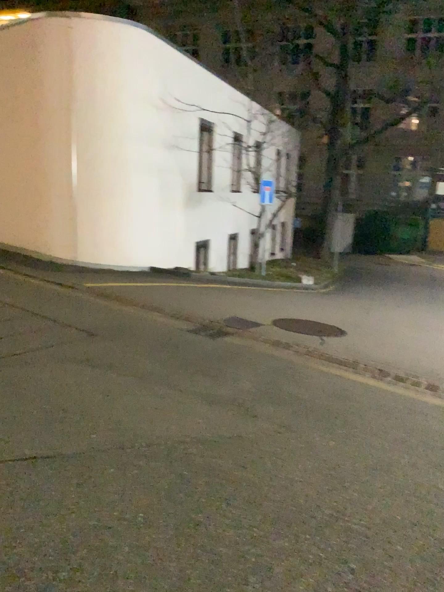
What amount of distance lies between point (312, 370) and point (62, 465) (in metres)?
2.71

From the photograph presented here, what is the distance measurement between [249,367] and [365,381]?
1.10m

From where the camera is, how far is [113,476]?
279cm

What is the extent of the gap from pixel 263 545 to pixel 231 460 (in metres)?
0.76

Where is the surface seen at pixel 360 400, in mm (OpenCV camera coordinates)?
(1192, 944, 4199)

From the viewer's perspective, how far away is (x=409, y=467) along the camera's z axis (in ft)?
10.4

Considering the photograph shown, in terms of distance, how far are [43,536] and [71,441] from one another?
859 millimetres

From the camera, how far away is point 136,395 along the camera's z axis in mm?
3926

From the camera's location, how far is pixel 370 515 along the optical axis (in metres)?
2.65

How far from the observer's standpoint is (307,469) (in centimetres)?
305

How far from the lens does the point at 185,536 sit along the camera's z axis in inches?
93.3

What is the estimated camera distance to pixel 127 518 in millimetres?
2461

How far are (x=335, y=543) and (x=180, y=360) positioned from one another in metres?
2.64

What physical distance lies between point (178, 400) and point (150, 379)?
1.56 ft

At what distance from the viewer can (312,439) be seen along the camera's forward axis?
11.3ft

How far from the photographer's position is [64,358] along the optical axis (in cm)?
458

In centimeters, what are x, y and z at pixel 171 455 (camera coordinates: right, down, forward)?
(-31, 104, 307)

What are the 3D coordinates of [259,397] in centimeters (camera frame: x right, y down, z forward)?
(31, 90, 409)
